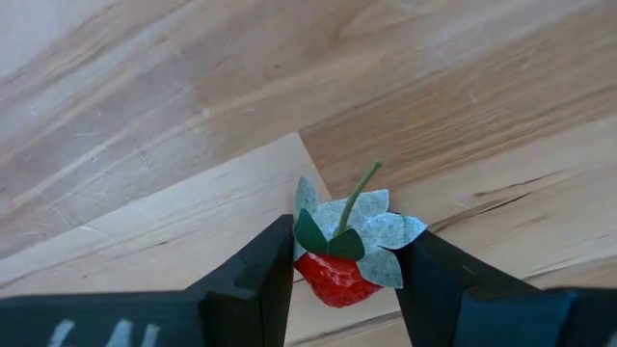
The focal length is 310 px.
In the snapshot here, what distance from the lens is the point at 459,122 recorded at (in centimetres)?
9.5

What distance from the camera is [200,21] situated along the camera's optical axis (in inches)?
3.47

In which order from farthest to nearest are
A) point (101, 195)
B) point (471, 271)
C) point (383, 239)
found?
point (101, 195)
point (383, 239)
point (471, 271)

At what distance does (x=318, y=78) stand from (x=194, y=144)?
0.047 m

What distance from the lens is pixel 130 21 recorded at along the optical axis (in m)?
0.090

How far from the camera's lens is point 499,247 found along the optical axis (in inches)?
4.47

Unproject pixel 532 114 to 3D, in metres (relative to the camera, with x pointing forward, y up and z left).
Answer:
(0.092, 0.018, -0.066)

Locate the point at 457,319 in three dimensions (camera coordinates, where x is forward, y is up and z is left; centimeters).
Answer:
(6.1, -2.8, -2.9)

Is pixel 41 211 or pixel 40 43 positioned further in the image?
pixel 41 211

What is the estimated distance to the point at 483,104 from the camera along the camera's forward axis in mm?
92

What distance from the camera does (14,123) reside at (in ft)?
0.352

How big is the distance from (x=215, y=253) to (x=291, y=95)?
0.071 meters

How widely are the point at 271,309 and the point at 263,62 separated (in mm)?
67

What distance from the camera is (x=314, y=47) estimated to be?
8.9cm

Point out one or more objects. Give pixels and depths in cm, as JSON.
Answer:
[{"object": "strawberry", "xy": [336, 253], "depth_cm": 9.1}]

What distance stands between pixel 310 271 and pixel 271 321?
2.5cm

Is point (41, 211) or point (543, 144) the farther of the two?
point (41, 211)

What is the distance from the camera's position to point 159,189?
0.114 meters
